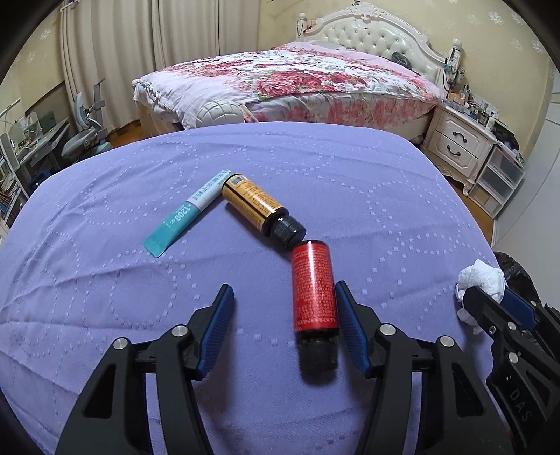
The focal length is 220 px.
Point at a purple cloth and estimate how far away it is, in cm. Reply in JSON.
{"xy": [382, 193], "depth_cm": 18.3}
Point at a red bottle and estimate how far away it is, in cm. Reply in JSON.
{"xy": [315, 321], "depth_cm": 9.5}
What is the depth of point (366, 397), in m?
0.09
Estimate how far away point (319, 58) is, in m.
1.10
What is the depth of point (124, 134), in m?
1.77
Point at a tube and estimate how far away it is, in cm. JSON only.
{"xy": [177, 222], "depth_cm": 14.9}
